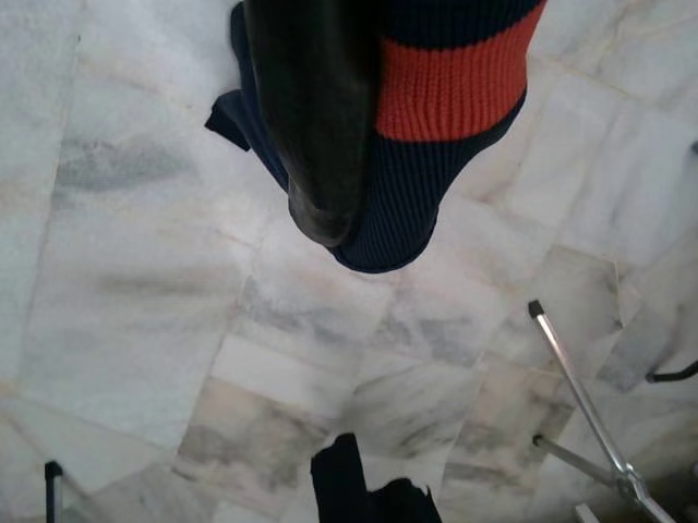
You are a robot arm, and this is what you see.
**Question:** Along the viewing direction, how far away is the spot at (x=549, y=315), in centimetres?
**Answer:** Approximately 92 centimetres.

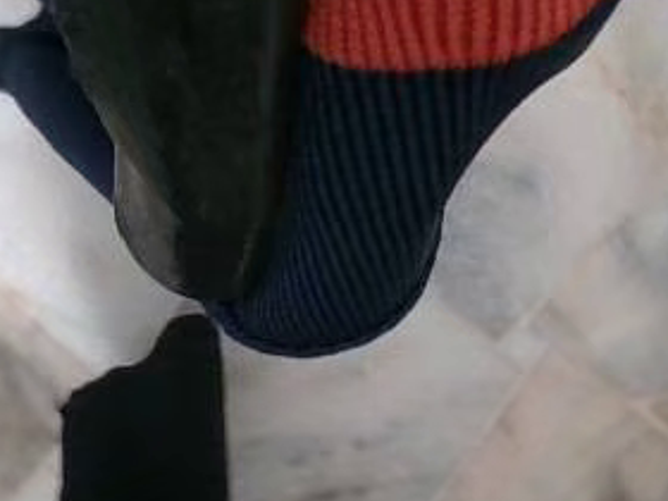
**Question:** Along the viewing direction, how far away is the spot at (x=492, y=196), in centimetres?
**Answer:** Approximately 75 centimetres.

